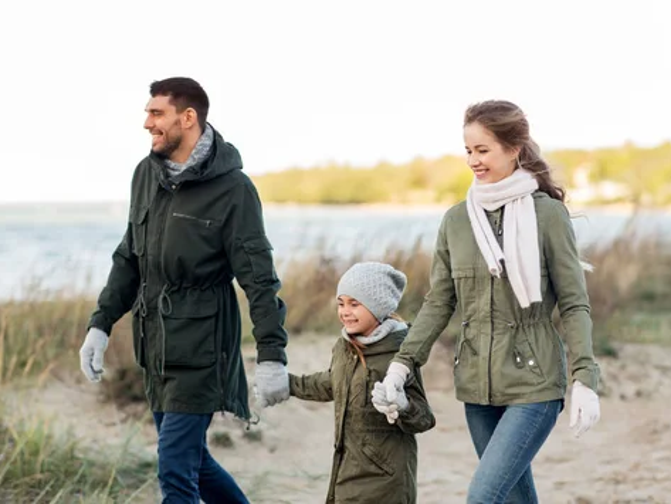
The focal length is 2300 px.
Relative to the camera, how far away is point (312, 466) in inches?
554

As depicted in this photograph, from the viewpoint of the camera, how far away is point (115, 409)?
15355 mm

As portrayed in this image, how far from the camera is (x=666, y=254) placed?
25.6 metres

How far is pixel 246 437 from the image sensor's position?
1482 centimetres

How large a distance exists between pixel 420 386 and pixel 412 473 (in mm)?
383

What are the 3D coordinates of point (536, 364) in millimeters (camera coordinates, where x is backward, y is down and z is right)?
(-7061, 344, 619)

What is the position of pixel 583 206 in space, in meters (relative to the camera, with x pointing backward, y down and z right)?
(-73.87, -1.46, 7.98)

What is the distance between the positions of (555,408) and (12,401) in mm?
6750

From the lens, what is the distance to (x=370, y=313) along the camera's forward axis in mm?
7983

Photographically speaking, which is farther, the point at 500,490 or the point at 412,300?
the point at 412,300

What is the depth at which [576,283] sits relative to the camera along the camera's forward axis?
7.15 metres

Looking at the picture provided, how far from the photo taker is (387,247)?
74.0 feet

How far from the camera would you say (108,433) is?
14727 millimetres

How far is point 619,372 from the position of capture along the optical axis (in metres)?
18.9

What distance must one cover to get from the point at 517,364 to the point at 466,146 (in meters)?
0.79

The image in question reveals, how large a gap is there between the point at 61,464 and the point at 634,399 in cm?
733

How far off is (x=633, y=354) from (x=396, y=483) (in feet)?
40.2

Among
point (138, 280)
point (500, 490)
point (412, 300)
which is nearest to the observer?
point (500, 490)

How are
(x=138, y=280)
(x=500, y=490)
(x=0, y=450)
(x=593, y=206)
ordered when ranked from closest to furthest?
(x=500, y=490), (x=138, y=280), (x=0, y=450), (x=593, y=206)

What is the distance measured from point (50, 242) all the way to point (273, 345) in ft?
185

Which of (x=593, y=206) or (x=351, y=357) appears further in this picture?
(x=593, y=206)

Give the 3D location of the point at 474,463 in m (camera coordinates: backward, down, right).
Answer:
(-14.54, 1.34, 0.88)

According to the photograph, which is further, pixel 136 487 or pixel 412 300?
pixel 412 300
